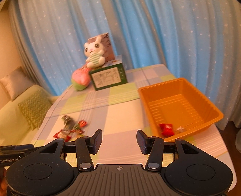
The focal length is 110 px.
- lens-to-red packet located at (166, 129) distance: 30.6 cm
- sensor-to-orange tray located at (180, 106) distance: 40.6 cm
- camera-nearest of pixel (110, 136) and pixel (193, 73): Pixel (110, 136)
- camera depth of pixel (131, 70): 83.8 cm
- d(the orange tray located at (180, 106), the red packet located at (166, 129)): 15.4 cm
- pixel (76, 21) camera range: 83.4 cm
- depth at pixel (121, 27): 74.1 cm
